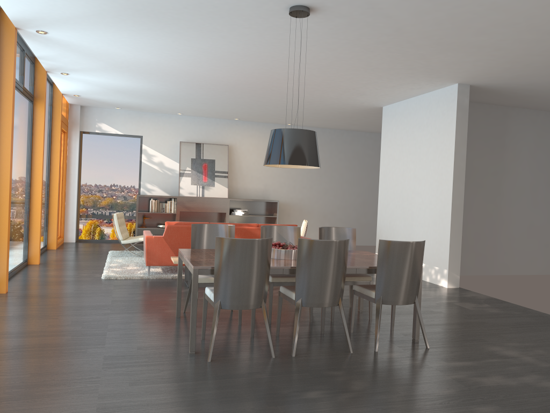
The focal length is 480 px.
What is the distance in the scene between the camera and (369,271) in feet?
14.2

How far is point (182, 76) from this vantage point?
25.1 feet

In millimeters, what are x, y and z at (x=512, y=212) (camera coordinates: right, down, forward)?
(4466, 185, 8971)

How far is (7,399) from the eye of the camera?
9.55ft

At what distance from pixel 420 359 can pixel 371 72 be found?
4341 millimetres

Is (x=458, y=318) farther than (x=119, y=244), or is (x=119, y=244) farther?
(x=119, y=244)

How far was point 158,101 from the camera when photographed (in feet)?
32.7

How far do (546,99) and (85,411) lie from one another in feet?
27.4

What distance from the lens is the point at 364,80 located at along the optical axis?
24.2ft

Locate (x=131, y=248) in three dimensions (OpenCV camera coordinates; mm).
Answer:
(-3128, 1000, 10408)

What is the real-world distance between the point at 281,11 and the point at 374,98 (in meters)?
4.29

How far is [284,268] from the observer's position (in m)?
4.07

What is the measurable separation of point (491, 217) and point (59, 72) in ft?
26.2

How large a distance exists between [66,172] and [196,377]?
8.79 metres

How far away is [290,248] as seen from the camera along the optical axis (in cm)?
461

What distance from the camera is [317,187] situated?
1283 cm

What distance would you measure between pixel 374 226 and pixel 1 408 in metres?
11.5

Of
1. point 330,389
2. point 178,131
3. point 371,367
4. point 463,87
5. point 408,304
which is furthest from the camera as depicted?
point 178,131

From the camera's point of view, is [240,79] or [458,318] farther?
[240,79]

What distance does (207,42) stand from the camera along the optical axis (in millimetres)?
5846

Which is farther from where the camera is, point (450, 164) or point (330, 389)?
point (450, 164)

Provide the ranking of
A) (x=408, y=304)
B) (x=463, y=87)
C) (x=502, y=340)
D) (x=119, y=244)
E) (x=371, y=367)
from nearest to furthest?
(x=371, y=367), (x=408, y=304), (x=502, y=340), (x=463, y=87), (x=119, y=244)

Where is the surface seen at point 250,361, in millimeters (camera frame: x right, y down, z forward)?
(-197, 1253, 3750)
